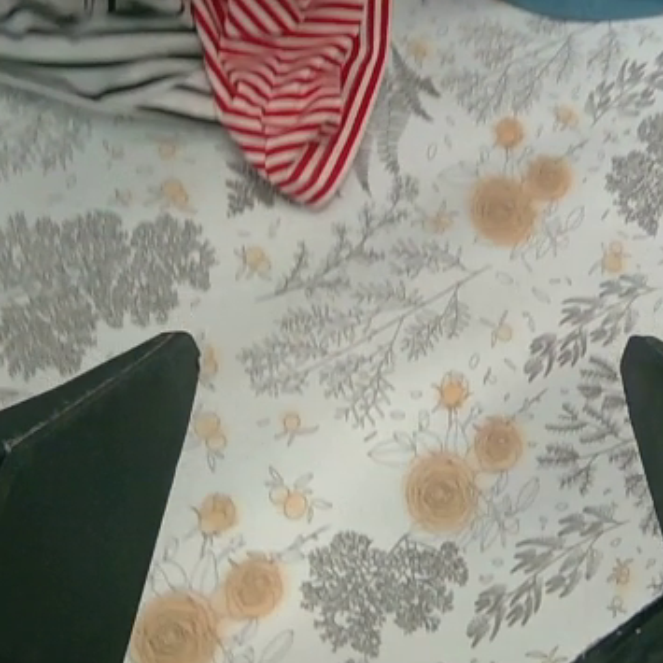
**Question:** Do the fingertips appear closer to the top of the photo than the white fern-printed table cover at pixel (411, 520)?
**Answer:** yes

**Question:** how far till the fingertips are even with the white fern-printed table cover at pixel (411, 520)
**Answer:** 6.0 centimetres

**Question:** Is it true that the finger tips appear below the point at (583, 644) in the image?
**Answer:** no

